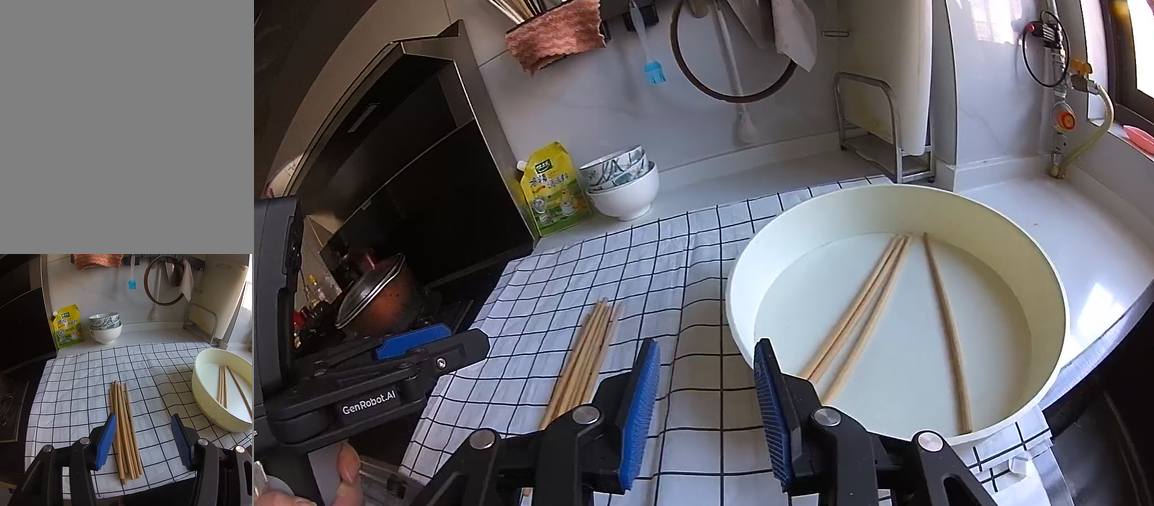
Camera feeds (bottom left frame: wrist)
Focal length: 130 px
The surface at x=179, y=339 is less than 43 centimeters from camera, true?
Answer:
nope
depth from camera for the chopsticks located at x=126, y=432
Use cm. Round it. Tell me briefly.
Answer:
About 26 centimeters.
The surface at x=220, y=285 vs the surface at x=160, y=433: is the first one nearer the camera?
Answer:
nope
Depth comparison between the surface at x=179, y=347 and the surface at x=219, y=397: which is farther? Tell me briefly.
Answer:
the surface at x=179, y=347
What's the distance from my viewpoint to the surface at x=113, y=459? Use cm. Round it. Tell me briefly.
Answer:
Close to 23 centimeters.
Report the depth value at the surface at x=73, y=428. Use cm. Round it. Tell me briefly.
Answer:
The camera is 28 centimeters from the surface at x=73, y=428.
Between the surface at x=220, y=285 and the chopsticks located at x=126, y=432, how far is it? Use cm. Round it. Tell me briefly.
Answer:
About 68 centimeters apart.
